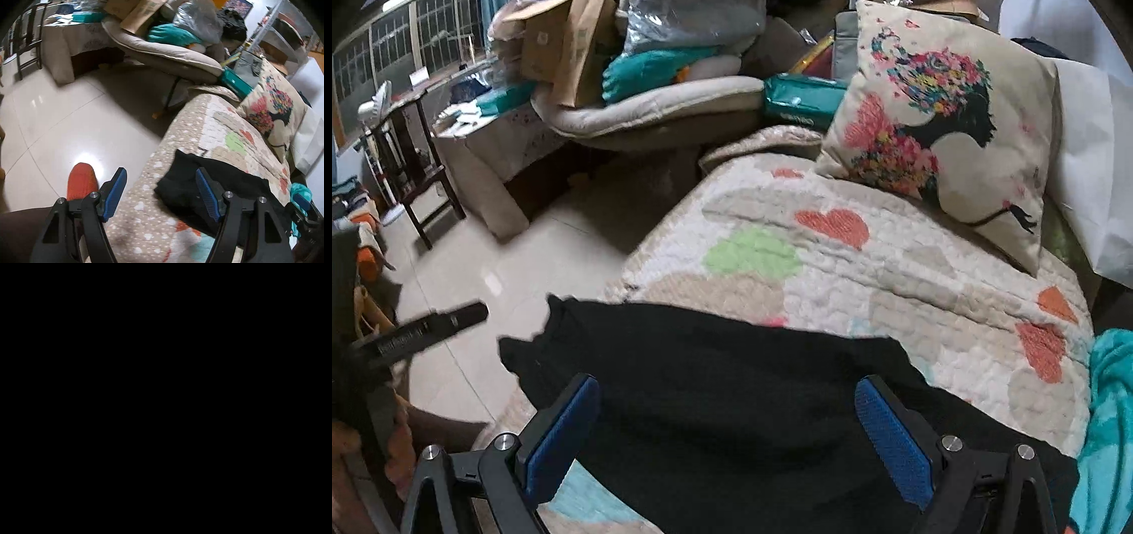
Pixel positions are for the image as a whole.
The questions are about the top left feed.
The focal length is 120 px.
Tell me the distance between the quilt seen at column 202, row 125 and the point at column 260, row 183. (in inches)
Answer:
8.9 inches
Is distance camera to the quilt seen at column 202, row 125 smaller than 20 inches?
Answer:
yes
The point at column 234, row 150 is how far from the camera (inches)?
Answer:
11.6 inches
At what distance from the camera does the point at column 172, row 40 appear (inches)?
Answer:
16.3 inches
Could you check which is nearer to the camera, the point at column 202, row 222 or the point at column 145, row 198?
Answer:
the point at column 202, row 222
